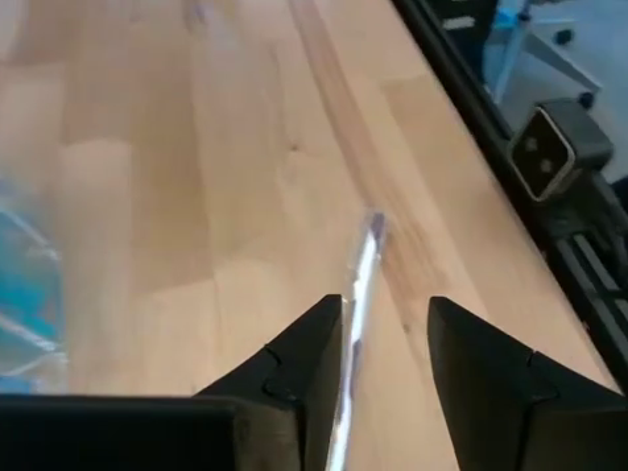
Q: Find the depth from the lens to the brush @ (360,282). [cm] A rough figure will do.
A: Around 24 cm
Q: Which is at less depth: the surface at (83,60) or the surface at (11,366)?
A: The surface at (11,366)
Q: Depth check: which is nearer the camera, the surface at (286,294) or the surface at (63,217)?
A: The surface at (286,294)
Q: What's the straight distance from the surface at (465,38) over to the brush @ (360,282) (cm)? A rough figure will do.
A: Around 56 cm
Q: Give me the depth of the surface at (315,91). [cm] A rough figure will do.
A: Around 33 cm
